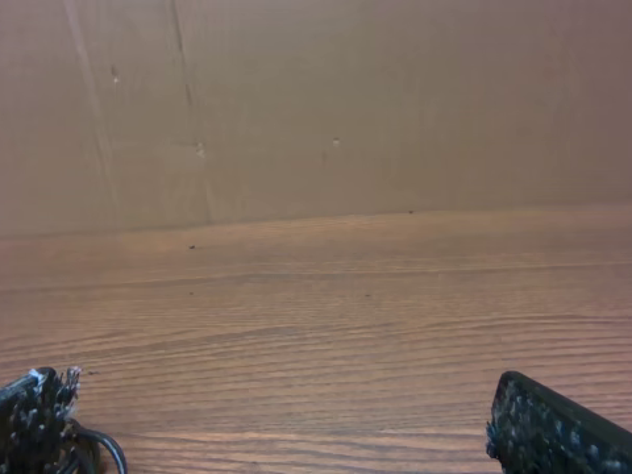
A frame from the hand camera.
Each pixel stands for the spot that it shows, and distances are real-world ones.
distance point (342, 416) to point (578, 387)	0.175 m
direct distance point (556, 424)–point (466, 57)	0.557 m
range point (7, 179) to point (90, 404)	0.464 m
